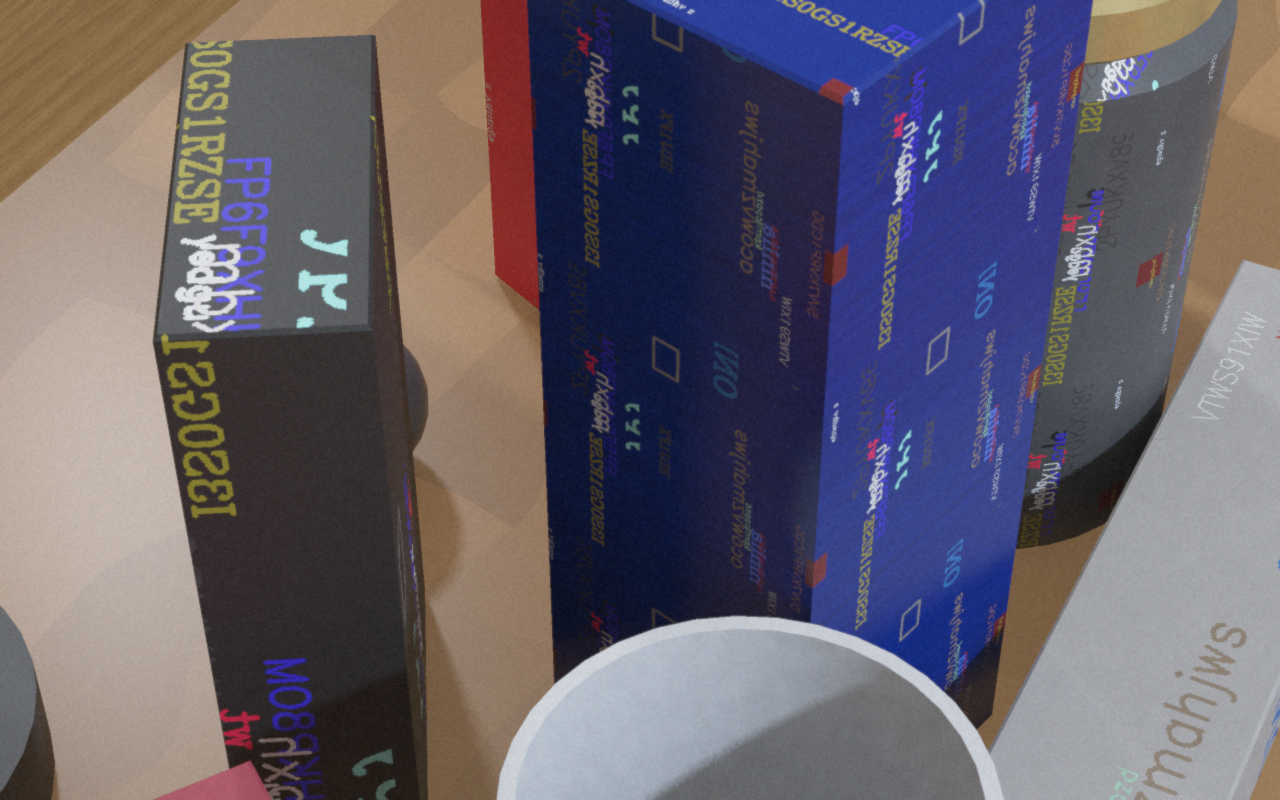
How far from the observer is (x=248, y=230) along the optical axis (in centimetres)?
42.2

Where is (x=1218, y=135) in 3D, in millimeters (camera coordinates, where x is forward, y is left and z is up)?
(701, -164, 75)

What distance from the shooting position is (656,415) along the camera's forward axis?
44.3 centimetres

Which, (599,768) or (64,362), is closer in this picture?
(599,768)

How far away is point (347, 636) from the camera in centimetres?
45.3

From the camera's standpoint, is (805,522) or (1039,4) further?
(805,522)

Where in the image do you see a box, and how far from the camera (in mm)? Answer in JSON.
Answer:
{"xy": [295, 416], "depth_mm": 416}

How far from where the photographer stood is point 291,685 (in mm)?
461

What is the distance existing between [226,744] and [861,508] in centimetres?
13.1

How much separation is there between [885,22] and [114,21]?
1798 mm

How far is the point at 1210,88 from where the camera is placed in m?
0.505

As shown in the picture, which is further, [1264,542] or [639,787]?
[1264,542]

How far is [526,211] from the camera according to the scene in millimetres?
625

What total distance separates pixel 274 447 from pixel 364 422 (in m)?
0.016

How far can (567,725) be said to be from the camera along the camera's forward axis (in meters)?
0.433

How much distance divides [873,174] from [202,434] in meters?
0.122

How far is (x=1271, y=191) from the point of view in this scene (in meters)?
0.682

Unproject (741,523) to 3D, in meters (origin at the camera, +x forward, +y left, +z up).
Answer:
(0.442, -0.018, -0.022)
